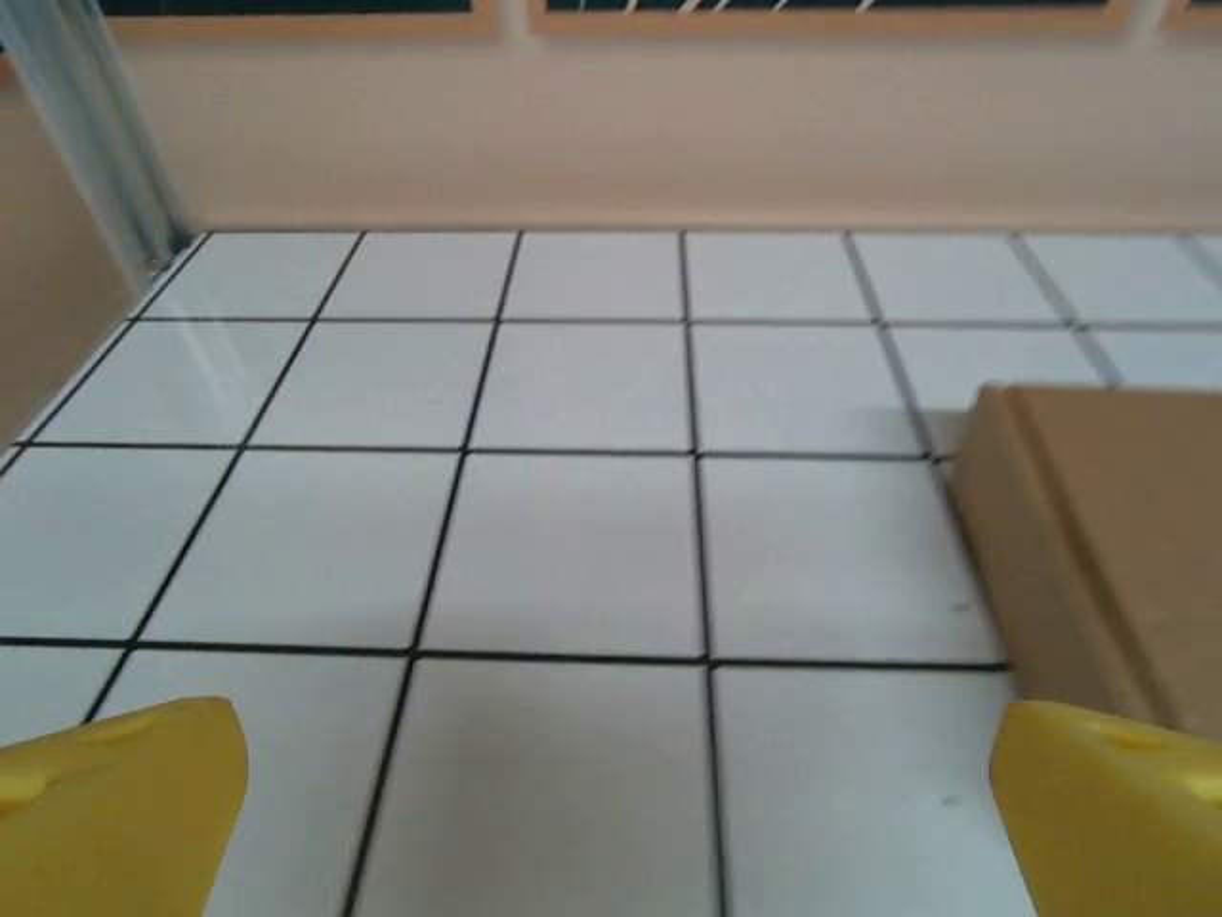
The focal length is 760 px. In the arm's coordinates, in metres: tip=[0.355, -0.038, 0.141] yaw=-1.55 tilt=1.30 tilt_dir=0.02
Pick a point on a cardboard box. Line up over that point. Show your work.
Cardboard box: at (1089, 488)
Where the gripper would land: below the image
Error right in the image ~ 0.148 m
Error up in the image ~ 0.122 m
Image right, in the arm's axes = (cos(yaw), sin(yaw)) = (cos(-1.55), sin(-1.55)) = (0.021, -1.000)
Image up, in the arm's axes = (-sin(yaw), cos(yaw)) = (1.000, 0.021)
Move = error right * image right + error up * image up = 0.148 * (0.021, -1.000) + 0.122 * (1.000, 0.021) = (0.125, -0.145) m
Target = tip + move = (0.355, -0.038) + (0.125, -0.145) = (0.480, -0.183) m
Length of the move = sqrt(0.125**2 + (-0.145)**2) = 0.191 m
Lined up already (within 0.02 m)? 0.191 >= 0.02, so no
